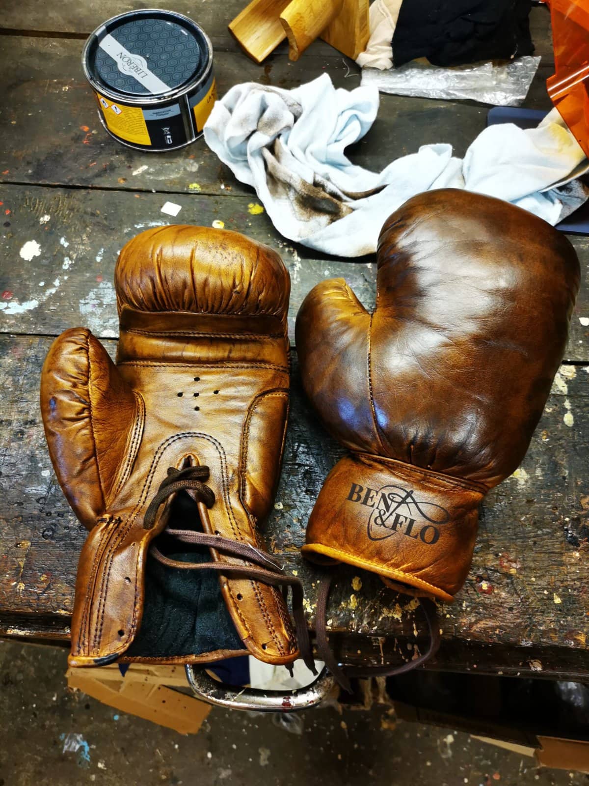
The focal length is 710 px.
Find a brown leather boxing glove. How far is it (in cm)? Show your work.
Pixel: (434, 381)
Edge pixels: (371, 570), (491, 199)
Size in pixels = √((491 − 371)² + (570 − 199)²) = 390 px
True size ≈ 24.8 cm
Distance from the camera = focal length × true size ÷ size in pixels = 710 × 24.8 ÷ 390 = 45.1 cm
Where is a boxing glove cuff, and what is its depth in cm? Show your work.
Pixel: (396, 522)
Edge pixels: (316, 502), (473, 543)
Size in pixels = √((473 − 316)² + (543 − 502)²) = 162 px
True size ≈ 10.3 cm
Distance from the camera = focal length × true size ÷ size in pixels = 710 × 10.3 ÷ 162 = 45.1 cm
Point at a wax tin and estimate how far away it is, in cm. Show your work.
Pixel: (151, 78)
Edge pixels: (129, 12), (176, 149)
Size in pixels = √((176 − 129)² + (149 − 12)²) = 145 px
True size ≈ 12.7 cm
Distance from the camera = focal length × true size ÷ size in pixels = 710 × 12.7 ÷ 145 = 62.2 cm
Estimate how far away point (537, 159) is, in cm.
62.3
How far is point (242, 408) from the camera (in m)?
0.510
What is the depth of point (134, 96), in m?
0.605
